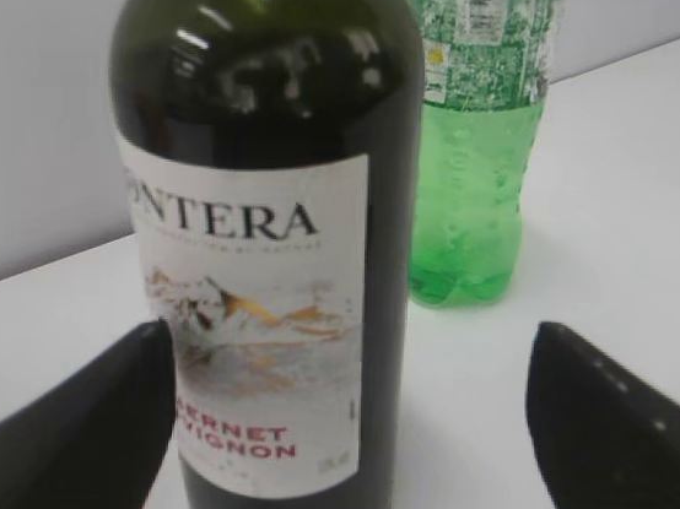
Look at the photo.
the red wine near (268, 49) from fingertips, gripper axes	14 millimeters to the left, then 62 millimeters up, then 2 millimeters back
